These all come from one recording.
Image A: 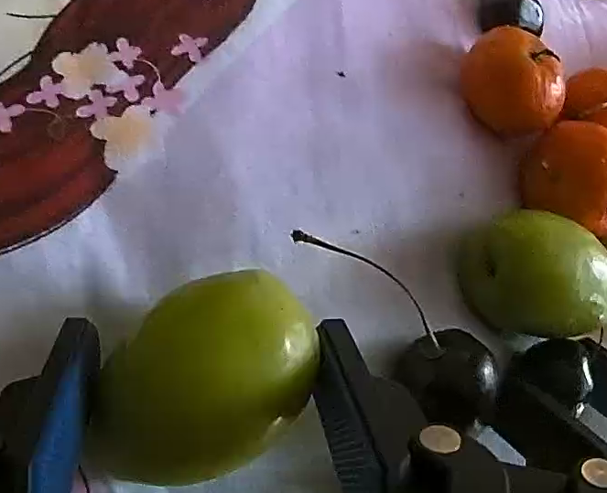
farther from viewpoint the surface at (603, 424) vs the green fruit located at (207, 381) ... The surface at (603, 424)
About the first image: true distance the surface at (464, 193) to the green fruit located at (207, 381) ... 4.3 inches
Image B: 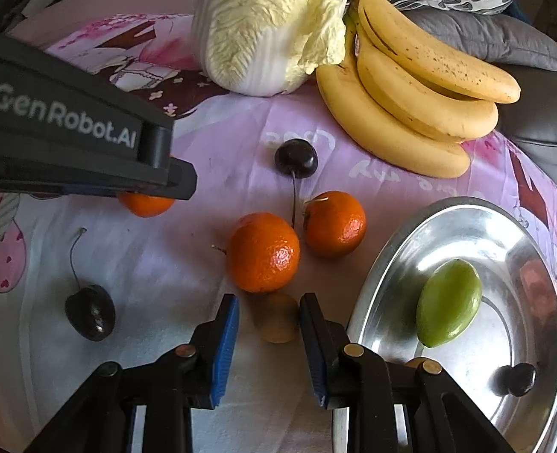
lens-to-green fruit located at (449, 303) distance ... 4.6 inches
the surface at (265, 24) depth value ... 5.1 inches
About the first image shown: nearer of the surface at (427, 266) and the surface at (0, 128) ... The surface at (0, 128)
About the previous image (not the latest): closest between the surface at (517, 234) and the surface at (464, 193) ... The surface at (517, 234)
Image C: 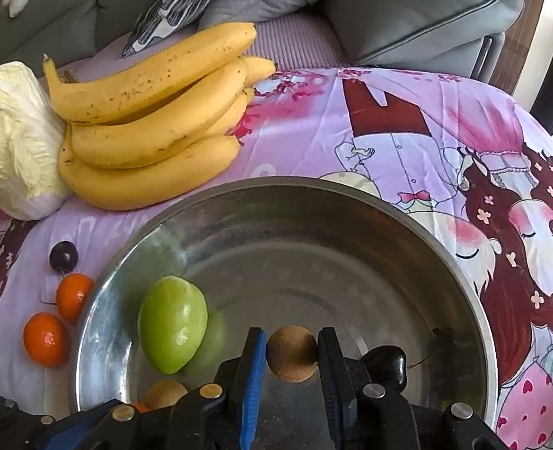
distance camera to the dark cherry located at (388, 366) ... 4.8 inches
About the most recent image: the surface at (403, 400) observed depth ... 2.6 inches
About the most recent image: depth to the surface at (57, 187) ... 8.9 inches
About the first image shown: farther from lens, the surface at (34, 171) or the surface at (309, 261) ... The surface at (309, 261)
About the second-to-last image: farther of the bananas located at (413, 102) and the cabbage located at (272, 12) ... The bananas
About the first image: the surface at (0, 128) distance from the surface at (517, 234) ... 5.5 inches
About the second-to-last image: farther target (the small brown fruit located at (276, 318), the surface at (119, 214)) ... The surface at (119, 214)
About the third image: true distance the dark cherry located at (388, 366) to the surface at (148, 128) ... 8.7 inches
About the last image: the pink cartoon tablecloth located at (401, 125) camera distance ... 10.0 inches
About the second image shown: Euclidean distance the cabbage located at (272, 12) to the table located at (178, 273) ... 6.6 inches
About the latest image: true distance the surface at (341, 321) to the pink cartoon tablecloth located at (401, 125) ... 7.9 inches
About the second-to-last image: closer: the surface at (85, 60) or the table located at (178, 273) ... The table located at (178, 273)
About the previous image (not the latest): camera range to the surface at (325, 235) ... 5.3 inches
